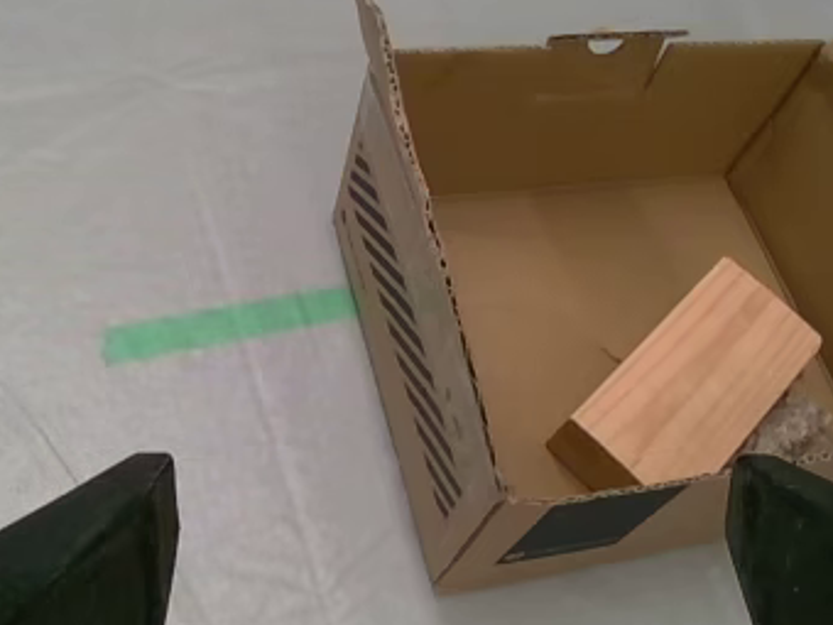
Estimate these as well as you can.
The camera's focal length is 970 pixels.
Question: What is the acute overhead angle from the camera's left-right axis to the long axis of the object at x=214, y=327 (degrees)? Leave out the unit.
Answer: 20

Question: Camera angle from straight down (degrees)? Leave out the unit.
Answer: 35

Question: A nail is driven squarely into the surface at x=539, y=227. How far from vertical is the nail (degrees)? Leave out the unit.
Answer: 2

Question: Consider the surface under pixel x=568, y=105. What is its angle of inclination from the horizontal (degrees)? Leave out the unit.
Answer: 89

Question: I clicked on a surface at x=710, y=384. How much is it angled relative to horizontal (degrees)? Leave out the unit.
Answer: 5

